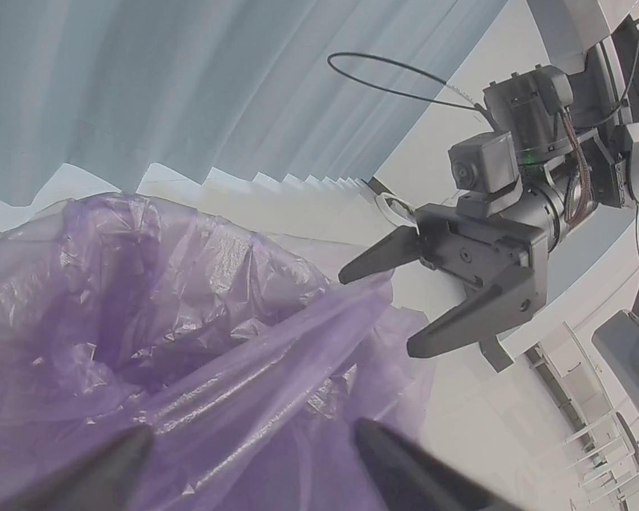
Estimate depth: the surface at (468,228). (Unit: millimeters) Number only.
184
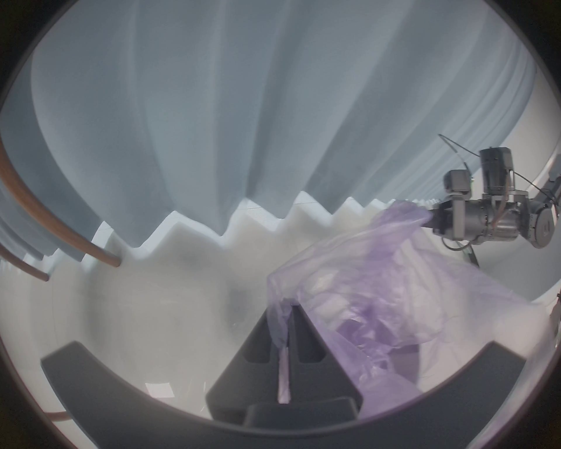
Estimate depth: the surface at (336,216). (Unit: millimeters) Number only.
567
